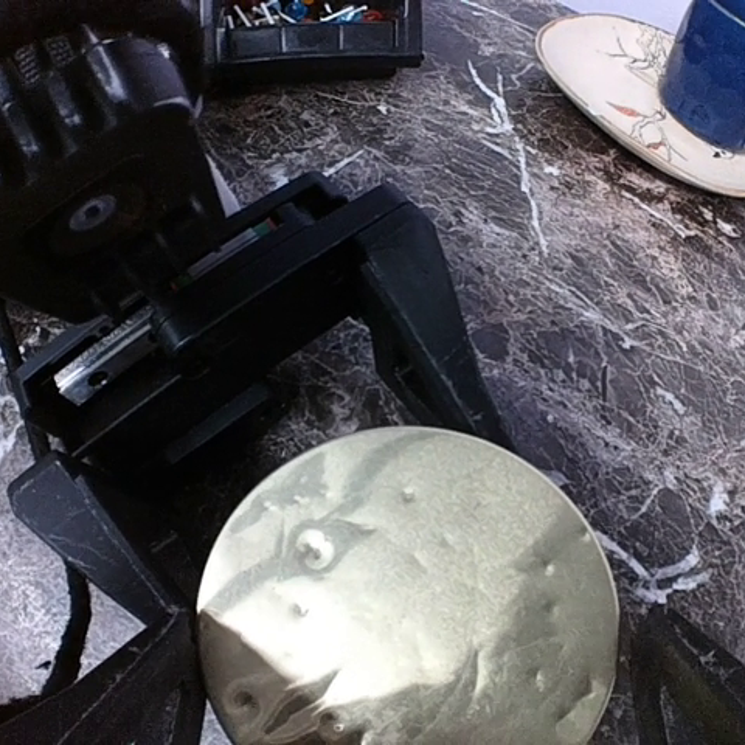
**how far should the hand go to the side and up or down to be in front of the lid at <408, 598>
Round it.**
Left 0 centimeters and up 1 centimeter.

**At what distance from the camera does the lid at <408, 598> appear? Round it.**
9 centimeters.

